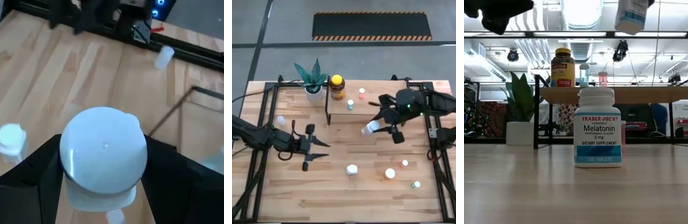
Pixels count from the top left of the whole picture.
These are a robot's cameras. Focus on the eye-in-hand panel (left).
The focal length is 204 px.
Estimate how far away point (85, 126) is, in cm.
9.7
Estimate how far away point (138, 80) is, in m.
0.56
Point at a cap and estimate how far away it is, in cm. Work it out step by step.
Pixel: (102, 152)
Opposite edges: (58, 147), (142, 176)
Size in pixels = √((142 - 58)² + (176 - 147)²) = 89 px
Actual size ≈ 3.9 cm
Distance = focal length × actual size / size in pixels = 204 × 3.9 / 89 = 8.9 cm
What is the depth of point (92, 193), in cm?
8.8
